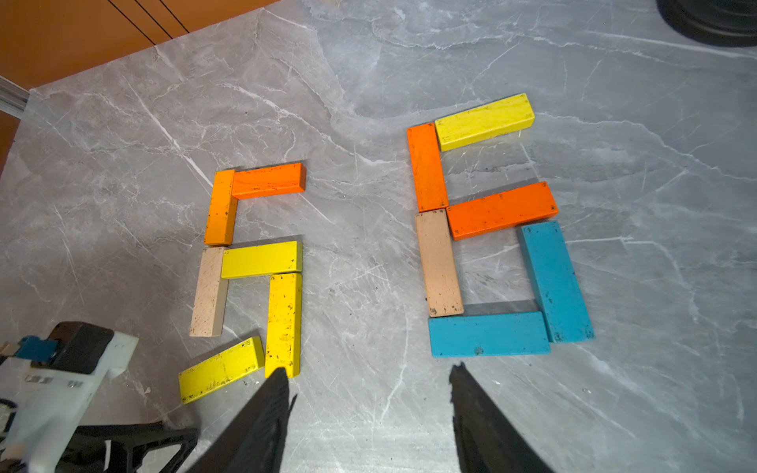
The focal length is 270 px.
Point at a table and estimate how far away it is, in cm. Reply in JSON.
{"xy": [368, 82], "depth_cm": 33.6}
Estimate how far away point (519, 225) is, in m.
0.245
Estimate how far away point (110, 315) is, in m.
0.336
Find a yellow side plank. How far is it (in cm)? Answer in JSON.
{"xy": [283, 323], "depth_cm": 26.6}
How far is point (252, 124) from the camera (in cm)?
36.4
